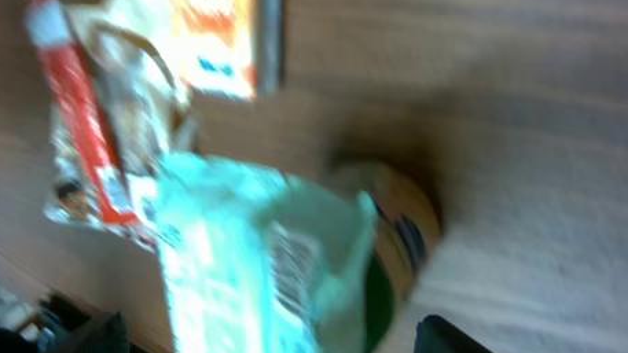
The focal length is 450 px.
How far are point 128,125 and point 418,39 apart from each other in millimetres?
182

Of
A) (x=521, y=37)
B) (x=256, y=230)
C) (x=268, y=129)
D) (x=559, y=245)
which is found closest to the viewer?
(x=256, y=230)

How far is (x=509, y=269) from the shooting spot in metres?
0.207

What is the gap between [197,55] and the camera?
0.714 feet

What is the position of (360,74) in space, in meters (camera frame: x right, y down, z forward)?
(0.021, -0.047, 0.207)

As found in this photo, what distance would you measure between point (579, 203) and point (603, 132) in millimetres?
30

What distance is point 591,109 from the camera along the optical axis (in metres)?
0.167

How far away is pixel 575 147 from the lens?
0.175 m

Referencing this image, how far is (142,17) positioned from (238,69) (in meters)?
0.072

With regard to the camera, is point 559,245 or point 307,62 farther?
point 307,62

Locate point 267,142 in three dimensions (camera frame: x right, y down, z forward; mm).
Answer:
(-27, -19, 249)

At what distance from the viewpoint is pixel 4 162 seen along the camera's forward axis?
0.445 m

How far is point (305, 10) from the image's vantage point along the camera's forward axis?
0.208 m

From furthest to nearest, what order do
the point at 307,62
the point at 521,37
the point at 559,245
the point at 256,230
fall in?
the point at 307,62
the point at 559,245
the point at 521,37
the point at 256,230

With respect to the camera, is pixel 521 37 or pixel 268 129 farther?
pixel 268 129

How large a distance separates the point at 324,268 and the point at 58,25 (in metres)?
0.236

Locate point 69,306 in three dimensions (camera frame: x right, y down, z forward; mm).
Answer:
(-280, 149, 486)

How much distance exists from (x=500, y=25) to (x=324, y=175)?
108 mm

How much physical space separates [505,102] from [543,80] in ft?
0.050

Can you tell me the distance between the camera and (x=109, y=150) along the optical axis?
0.279m

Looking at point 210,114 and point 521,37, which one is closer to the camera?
point 521,37

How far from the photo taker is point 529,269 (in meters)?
0.202

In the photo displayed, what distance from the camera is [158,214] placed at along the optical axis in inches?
5.78
